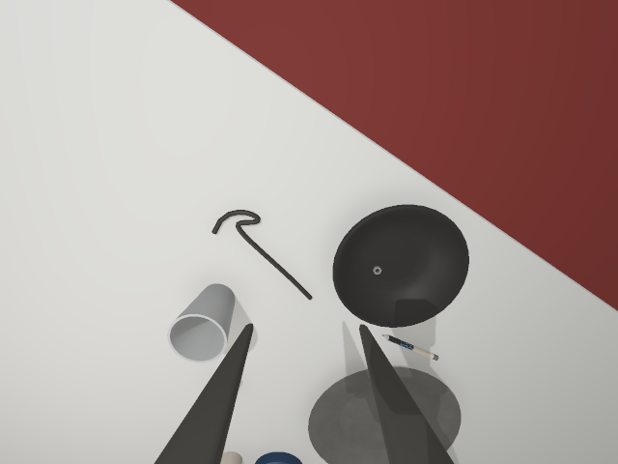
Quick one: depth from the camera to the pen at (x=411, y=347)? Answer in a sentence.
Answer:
It's roughly 440 millimetres from the lens.
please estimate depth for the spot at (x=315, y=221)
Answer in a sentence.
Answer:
The depth is 383 millimetres.
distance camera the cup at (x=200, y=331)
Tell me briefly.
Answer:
386 millimetres or so.
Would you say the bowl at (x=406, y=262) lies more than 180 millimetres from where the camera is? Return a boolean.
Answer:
true
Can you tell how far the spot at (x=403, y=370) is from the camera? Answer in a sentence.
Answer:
It's 445 millimetres away.
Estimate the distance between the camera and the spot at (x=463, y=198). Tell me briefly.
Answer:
Somewhere near 1222 millimetres.
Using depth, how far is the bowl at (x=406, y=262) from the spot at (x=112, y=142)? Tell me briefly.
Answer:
Somewhere around 391 millimetres.
